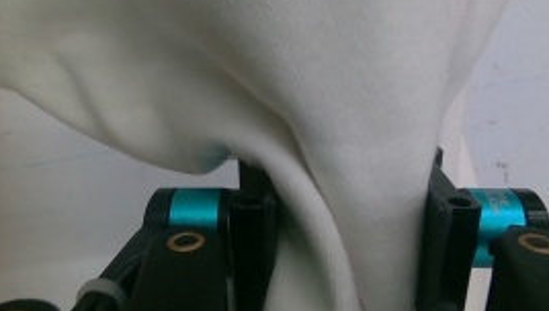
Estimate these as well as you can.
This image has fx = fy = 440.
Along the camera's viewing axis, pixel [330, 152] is 84 millimeters out.
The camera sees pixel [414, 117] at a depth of 85 millimeters.
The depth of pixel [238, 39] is 79 millimeters.
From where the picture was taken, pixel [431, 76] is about 85 millimeters away.
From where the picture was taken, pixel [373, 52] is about 80 millimeters away.
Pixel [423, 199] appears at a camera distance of 89 millimeters.
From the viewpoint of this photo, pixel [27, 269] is 241 millimeters away.
